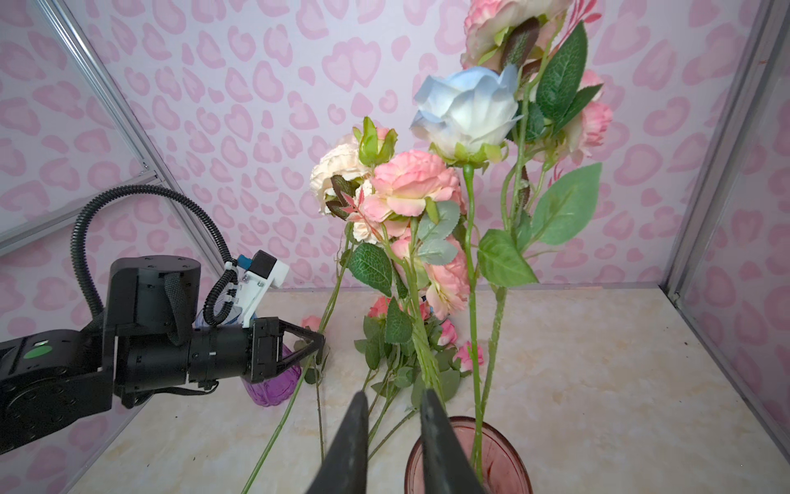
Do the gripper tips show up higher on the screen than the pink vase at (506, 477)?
Yes.
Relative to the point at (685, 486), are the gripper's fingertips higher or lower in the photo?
Higher.
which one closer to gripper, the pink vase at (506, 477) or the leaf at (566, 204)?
The leaf.
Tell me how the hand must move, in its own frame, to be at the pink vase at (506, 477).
9.3 cm right, 16.7 cm down and 5.8 cm forward.
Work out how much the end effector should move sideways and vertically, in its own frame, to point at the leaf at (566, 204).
11.4 cm right and 3.1 cm up.
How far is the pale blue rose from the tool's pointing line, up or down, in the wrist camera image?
8.5 cm up.
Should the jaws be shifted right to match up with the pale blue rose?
Yes.
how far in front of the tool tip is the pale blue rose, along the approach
12.9 cm.
